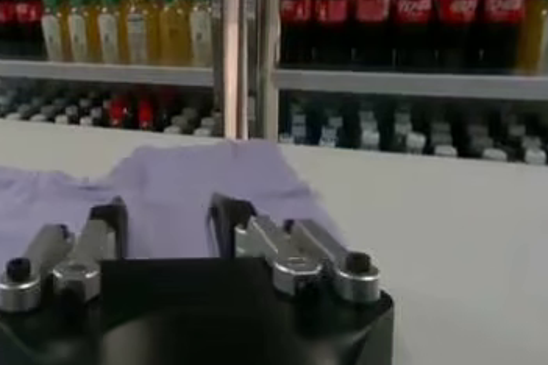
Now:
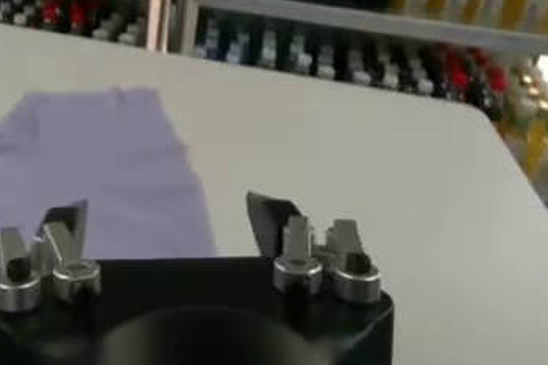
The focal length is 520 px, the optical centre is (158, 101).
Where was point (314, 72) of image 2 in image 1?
[430, 152]
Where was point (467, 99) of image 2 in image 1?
out of view
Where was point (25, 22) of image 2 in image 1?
[92, 124]
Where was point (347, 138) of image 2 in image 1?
[538, 243]
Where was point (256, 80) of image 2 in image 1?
[374, 166]
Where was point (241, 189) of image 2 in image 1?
hidden
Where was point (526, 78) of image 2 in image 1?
out of view
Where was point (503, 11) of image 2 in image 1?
out of view
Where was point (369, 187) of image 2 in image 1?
out of view
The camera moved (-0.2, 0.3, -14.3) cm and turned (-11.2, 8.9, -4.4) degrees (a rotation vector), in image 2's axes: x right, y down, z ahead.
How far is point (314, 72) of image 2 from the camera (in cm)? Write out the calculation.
In image 1: (430, 152)
Lens distortion: small
With the camera's turn undone = (430, 152) rotated by (11.2, -8.9, 4.4) degrees = (333, 66)
Disparity in x = 333 - 314 = 19 px
Pixels from centre = 333 - 158 = 175 px
Depth = (focal length × move right - pixels from centre × move ahead) / disparity = (520 × (-0.2) - 175 × (-14.3)) / 19 = (-104 - (-2502.5)) / 19 = 2398.5 / 19 = 126.2 cm
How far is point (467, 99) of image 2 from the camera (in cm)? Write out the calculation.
In image 1: out of view, so can't triangulate
Depth ≈ 113.3 cm
